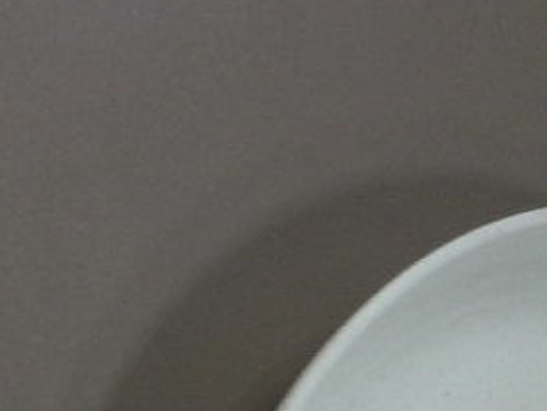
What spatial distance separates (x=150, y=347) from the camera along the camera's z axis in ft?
0.586

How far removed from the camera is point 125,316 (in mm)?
177

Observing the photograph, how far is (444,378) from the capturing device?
20.2 centimetres

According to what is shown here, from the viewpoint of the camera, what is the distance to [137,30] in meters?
0.187

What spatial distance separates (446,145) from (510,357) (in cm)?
5.1

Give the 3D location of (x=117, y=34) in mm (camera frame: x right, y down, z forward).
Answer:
(-32, -35, 185)

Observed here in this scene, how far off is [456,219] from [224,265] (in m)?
0.061

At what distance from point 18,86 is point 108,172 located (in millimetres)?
24

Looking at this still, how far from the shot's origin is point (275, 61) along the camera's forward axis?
0.202m

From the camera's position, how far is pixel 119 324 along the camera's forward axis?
0.578 ft

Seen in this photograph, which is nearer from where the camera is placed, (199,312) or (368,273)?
(199,312)

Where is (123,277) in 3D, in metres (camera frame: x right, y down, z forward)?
(-0.030, 0.014, 0.178)

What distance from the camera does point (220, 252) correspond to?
18.9 cm

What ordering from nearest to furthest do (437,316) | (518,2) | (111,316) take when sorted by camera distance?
(111,316), (437,316), (518,2)

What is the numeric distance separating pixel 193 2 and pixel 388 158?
5.7cm

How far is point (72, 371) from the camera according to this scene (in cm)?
17.0

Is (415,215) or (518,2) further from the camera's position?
(518,2)

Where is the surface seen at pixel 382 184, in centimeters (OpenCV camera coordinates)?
(2.4, -0.5, 21.1)

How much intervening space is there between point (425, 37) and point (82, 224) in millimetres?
96

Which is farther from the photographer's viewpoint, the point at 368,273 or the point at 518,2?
the point at 518,2

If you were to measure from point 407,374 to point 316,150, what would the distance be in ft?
0.171

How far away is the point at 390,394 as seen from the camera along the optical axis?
7.67 inches

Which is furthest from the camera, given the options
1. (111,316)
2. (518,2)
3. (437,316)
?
(518,2)
